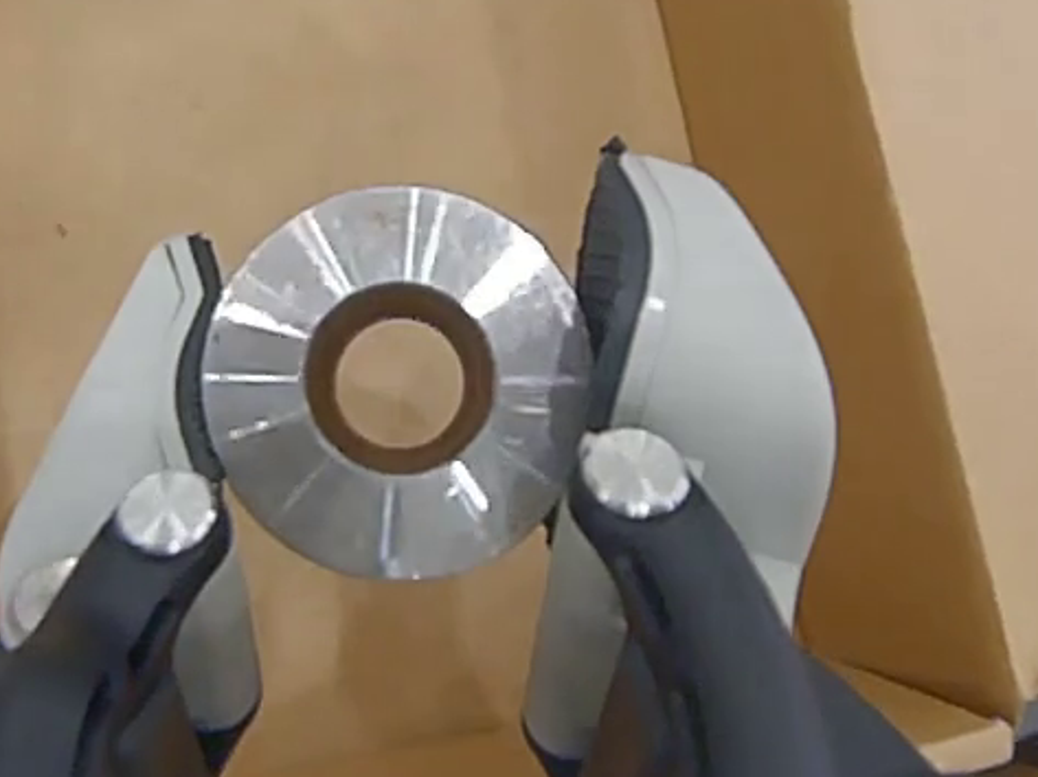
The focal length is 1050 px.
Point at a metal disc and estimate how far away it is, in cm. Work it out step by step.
Location: (439, 505)
Opposite edges: (395, 187), (395, 578)
Apparent size = 578 - 187 = 391 px
Physical size: about 4.2 cm
Distance from the camera = focal length * physical size / apparent size = 1050 * 4.2 / 391 = 11.3 cm
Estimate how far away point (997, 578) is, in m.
0.18
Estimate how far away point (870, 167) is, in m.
0.20
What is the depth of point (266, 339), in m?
0.11
